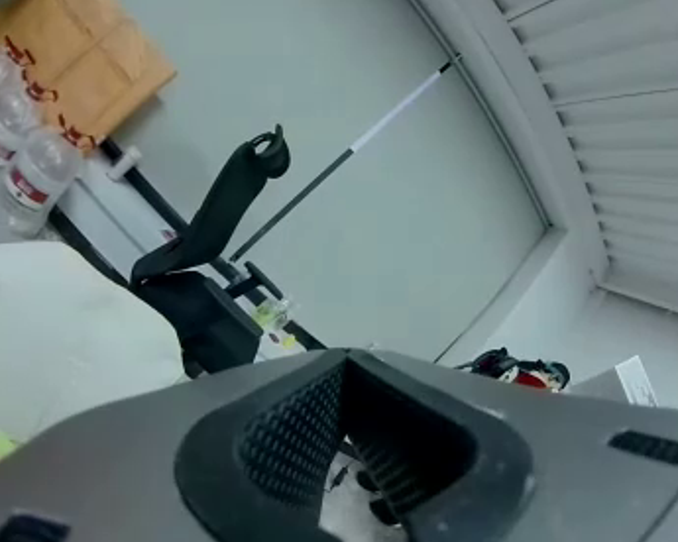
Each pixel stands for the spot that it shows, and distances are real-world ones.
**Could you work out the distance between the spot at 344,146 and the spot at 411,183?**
Straight line: 0.48 m.

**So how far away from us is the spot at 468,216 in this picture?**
1.91 m from the camera.

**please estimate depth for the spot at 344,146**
Looks like 1.53 m.

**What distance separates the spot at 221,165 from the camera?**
1.38 m from the camera.

